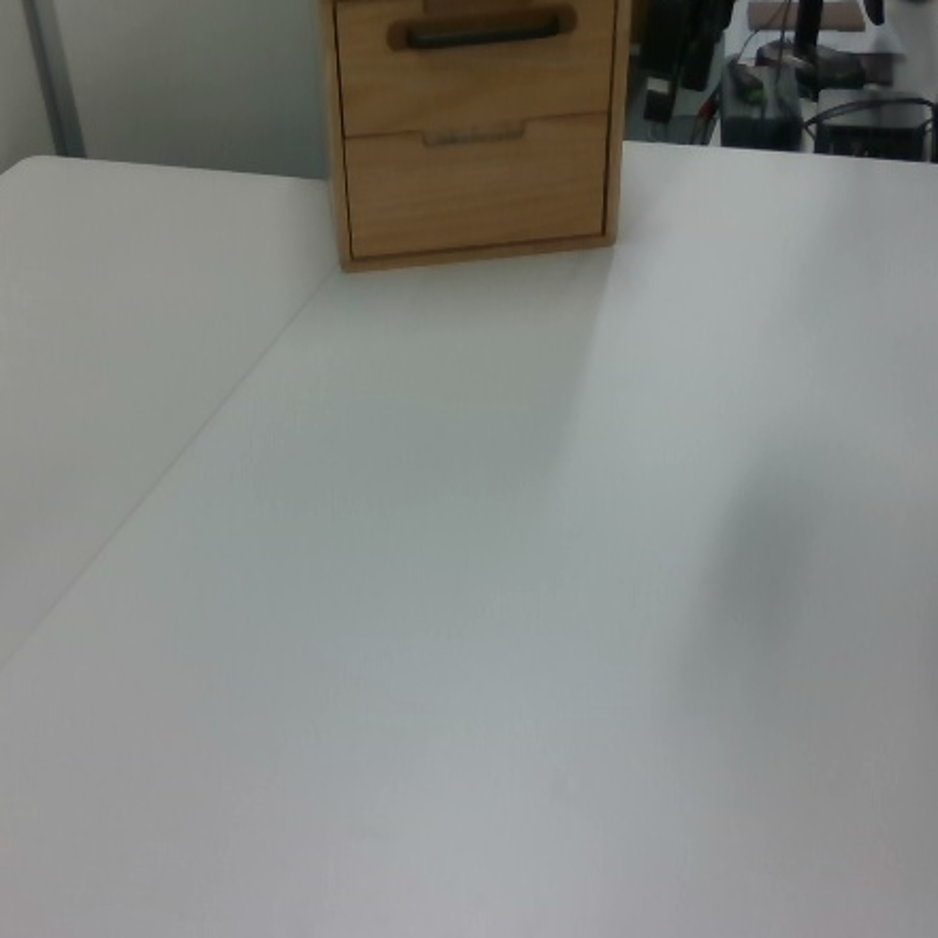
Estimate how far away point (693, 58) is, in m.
1.07
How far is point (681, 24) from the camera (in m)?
0.96
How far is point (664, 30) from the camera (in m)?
0.96
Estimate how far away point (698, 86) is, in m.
1.08
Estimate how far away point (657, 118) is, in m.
1.02
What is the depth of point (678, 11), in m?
0.95
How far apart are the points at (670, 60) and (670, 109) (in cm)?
5.2
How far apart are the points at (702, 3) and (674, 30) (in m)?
0.05
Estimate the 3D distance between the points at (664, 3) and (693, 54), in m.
0.13
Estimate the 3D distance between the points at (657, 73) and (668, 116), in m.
0.04
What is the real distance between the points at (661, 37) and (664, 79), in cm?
4.0
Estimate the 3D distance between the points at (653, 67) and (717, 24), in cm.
9.9
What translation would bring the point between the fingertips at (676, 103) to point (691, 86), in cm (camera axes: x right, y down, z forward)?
1.9, -2.2, 2.7
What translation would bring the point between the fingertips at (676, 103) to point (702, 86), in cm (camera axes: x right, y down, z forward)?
2.7, -2.1, 2.2
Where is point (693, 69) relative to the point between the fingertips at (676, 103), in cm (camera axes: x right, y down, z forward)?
1.9, -3.4, 1.9
